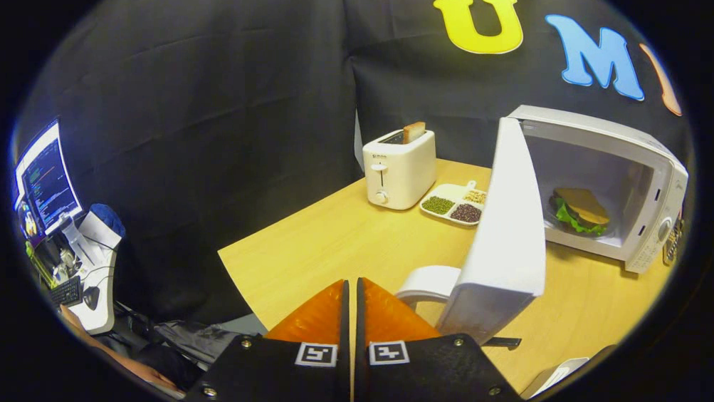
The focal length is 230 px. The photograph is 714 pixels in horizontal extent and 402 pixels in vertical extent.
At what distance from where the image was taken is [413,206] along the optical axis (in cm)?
54.2

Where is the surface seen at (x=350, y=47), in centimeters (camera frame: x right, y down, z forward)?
(-2.7, -81.2, 85.7)

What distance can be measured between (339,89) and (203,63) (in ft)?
1.931

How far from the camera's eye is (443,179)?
0.644 m

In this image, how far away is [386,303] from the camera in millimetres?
112

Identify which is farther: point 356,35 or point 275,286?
point 356,35

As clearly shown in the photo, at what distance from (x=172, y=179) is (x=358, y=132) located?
854mm

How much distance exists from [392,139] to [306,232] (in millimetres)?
317

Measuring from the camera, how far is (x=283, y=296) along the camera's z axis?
336mm

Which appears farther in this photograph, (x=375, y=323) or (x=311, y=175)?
(x=311, y=175)

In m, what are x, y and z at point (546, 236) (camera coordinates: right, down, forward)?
(0.342, 0.080, 0.314)

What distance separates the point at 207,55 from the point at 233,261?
0.766 meters

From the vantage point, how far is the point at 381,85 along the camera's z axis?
2.896 ft

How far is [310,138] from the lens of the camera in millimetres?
916

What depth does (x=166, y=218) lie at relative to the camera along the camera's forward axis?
2.115ft

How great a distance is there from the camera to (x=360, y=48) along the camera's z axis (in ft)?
2.759

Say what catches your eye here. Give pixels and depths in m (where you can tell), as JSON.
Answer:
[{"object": "sandwich", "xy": [579, 211]}, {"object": "toaster", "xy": [399, 168], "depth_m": 0.477}]
